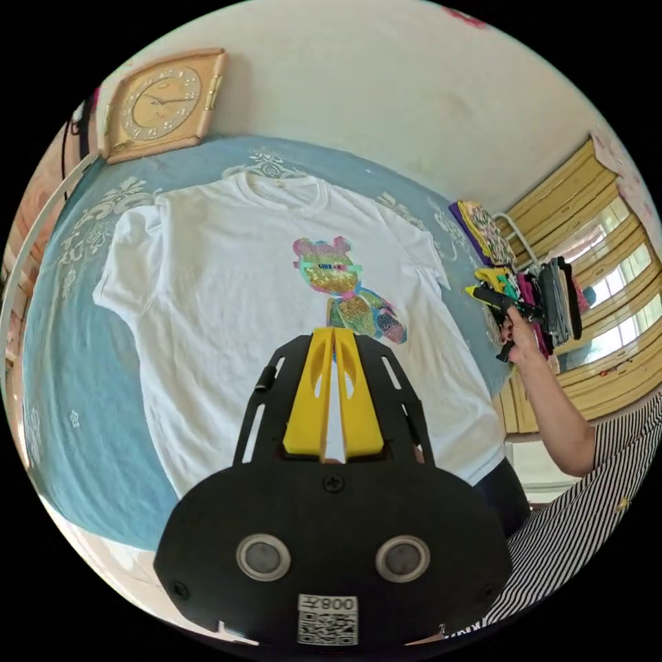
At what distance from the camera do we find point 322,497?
0.141 ft

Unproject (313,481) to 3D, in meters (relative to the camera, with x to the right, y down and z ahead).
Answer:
(-0.006, 0.043, 0.047)

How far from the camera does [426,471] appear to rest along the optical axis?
0.156 feet

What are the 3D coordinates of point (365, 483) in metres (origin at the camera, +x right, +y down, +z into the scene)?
(0.010, 0.043, 0.047)

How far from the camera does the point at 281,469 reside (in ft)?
0.162

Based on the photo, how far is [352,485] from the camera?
0.152 ft

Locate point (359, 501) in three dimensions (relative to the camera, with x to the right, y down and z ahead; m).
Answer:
(0.008, 0.047, 0.042)

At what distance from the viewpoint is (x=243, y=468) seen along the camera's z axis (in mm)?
48

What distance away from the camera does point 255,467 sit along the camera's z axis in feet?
0.161

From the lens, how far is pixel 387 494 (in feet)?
0.141

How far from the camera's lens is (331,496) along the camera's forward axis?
43mm

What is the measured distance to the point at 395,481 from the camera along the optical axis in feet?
0.151
